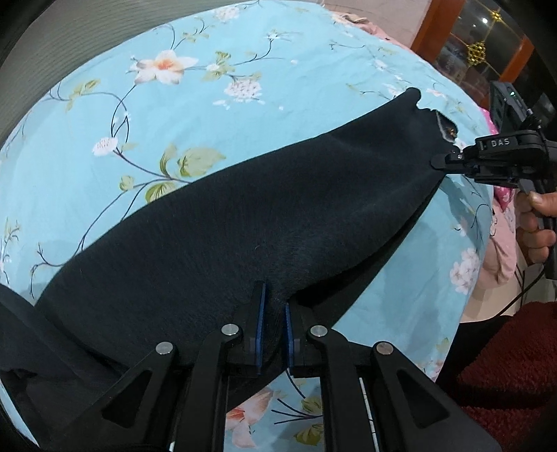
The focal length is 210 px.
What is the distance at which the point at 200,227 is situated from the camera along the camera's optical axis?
16.8cm

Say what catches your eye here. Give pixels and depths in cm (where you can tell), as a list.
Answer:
- blue floral bed sheet [209, 104]: 23.4 cm
- wooden cabinet [470, 41]
- dark red garment [504, 365]

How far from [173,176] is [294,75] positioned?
0.785ft

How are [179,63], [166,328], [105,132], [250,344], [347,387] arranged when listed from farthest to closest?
[179,63] → [105,132] → [166,328] → [250,344] → [347,387]

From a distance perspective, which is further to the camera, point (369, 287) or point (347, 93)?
point (347, 93)

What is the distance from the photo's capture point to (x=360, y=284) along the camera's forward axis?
6.48 inches

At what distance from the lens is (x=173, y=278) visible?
153mm

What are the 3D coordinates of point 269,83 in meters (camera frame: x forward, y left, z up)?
(0.254, 0.006, 0.214)

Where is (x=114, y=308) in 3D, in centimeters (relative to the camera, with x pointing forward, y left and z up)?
(14.0, 13.8, -6.5)

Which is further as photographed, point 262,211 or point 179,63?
point 179,63

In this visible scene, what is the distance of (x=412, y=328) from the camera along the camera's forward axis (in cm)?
15.7

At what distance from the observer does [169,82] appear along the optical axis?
248 mm

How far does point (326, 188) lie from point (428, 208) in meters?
0.12

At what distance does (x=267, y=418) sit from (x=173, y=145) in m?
0.28

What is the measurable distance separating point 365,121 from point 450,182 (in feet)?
0.44

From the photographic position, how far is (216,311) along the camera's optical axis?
143 mm

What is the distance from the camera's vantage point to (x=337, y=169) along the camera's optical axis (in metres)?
0.20

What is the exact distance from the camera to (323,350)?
0.230 feet
